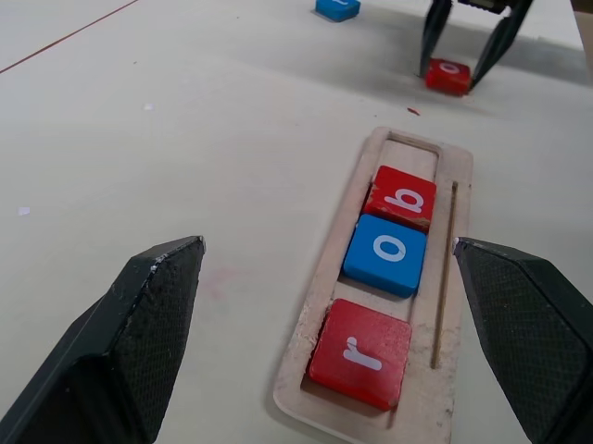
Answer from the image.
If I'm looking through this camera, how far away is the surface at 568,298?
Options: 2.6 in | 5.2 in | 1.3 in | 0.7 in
2.6 in
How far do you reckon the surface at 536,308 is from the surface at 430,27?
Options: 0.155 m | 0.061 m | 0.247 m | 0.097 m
0.247 m
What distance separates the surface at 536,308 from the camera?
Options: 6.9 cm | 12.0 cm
6.9 cm
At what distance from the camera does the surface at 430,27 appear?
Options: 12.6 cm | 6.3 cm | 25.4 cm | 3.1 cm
25.4 cm
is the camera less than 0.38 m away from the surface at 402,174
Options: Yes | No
Yes
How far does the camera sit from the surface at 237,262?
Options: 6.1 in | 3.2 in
6.1 in
